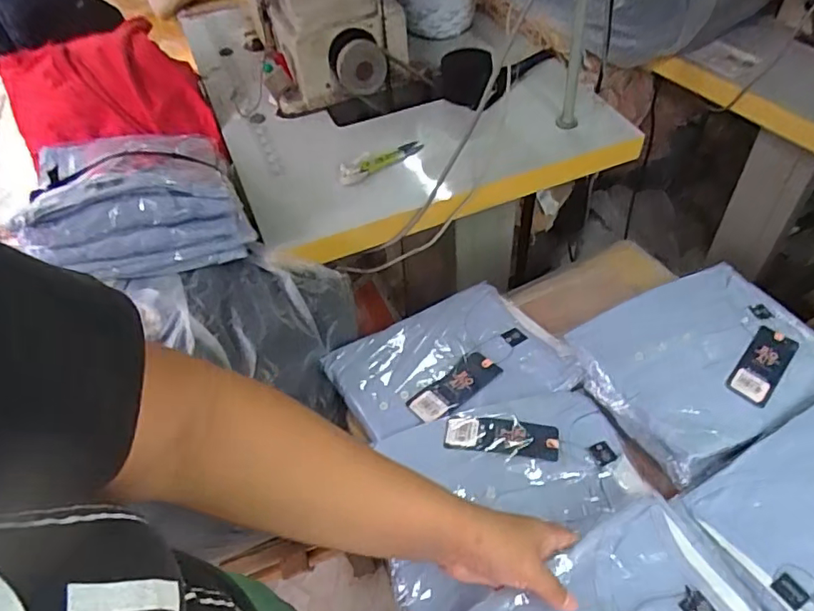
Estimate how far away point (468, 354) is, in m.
0.641
